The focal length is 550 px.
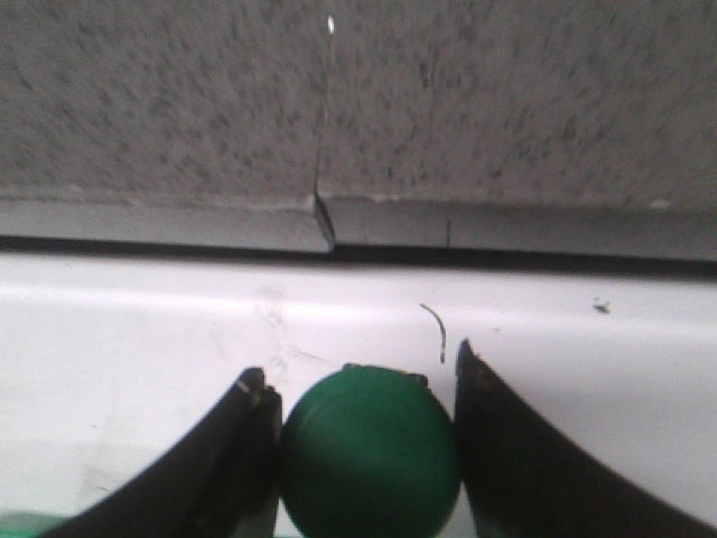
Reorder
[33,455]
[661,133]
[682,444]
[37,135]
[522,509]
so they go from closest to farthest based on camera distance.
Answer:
1. [522,509]
2. [661,133]
3. [37,135]
4. [682,444]
5. [33,455]

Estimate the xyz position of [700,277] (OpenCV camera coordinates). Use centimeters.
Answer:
(14.7, 0.9, 23.8)

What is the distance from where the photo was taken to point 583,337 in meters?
0.235

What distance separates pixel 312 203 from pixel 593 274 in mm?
142

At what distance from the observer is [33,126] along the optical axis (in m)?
0.182

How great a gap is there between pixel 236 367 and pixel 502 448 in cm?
18.2

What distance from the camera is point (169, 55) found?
0.184m

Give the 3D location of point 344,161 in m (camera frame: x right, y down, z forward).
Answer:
(-0.003, -0.029, 0.167)

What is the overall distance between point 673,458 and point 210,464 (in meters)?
0.211

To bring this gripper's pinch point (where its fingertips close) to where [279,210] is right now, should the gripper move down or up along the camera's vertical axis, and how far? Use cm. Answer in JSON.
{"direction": "up", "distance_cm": 4.6}

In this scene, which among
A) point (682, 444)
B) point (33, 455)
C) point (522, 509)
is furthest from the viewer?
point (33, 455)

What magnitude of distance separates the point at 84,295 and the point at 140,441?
74 millimetres

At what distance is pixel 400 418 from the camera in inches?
3.91

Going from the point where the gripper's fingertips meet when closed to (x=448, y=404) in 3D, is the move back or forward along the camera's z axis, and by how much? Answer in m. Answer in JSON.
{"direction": "back", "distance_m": 0.024}

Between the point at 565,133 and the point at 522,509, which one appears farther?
the point at 565,133

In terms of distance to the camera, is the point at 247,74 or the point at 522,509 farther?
the point at 247,74

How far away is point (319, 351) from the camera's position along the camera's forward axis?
0.803ft

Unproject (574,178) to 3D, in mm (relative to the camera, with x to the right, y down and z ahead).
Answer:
(63, -22, 159)

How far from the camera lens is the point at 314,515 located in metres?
0.094

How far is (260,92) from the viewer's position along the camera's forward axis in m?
0.176

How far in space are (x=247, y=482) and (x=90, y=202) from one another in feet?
0.433

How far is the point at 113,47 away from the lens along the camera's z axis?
0.612ft

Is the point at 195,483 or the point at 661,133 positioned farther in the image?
the point at 661,133

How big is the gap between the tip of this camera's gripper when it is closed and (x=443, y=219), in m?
0.076

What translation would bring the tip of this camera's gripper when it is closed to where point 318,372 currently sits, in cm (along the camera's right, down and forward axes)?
(-1.9, 1.9, 12.6)

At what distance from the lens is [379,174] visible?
165 millimetres
